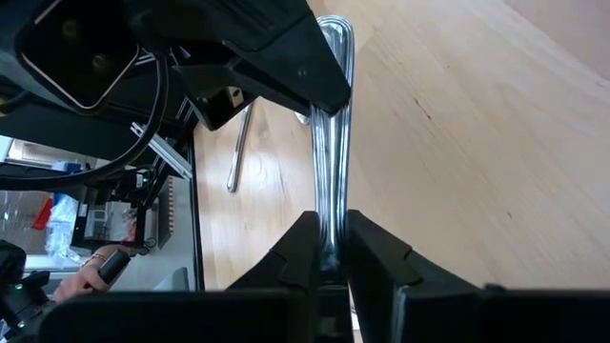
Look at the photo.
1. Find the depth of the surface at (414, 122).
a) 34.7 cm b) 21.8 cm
b) 21.8 cm
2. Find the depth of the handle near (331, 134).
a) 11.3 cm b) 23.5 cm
a) 11.3 cm
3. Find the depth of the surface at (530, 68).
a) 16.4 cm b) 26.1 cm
a) 16.4 cm
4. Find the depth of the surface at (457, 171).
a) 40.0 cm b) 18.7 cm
b) 18.7 cm
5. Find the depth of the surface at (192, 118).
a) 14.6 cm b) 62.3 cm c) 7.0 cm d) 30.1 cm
b) 62.3 cm
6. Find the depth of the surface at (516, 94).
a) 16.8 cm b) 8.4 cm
a) 16.8 cm
